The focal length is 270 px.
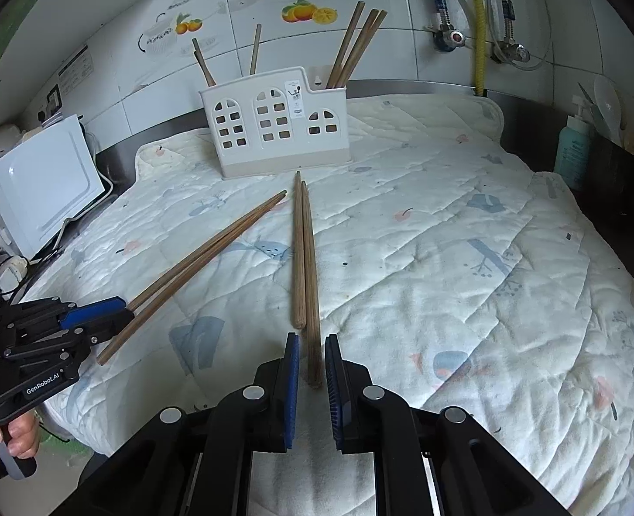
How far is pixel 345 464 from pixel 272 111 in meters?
0.357

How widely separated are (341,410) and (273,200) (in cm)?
23.5

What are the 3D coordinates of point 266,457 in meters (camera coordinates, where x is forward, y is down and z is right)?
(0.090, 0.085, -0.021)

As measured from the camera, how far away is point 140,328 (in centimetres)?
16.0

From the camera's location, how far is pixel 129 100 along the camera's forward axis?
449mm

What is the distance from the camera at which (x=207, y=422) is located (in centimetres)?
6.6

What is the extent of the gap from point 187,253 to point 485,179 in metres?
0.343

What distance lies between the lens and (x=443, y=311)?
0.465 feet

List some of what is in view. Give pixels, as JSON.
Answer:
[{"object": "white appliance", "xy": [43, 182]}]

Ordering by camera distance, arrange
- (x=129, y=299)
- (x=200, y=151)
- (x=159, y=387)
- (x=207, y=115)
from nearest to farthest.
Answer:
(x=159, y=387) → (x=129, y=299) → (x=207, y=115) → (x=200, y=151)

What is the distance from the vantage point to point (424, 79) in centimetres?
39.2

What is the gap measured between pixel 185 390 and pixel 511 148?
0.621 m

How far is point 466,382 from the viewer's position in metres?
0.105

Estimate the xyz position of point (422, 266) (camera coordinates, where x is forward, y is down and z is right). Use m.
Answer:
(0.172, 0.005, 0.072)

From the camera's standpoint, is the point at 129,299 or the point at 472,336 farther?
the point at 129,299

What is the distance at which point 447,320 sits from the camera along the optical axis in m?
0.136

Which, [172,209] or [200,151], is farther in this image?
[200,151]

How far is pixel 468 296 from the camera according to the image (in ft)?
0.482
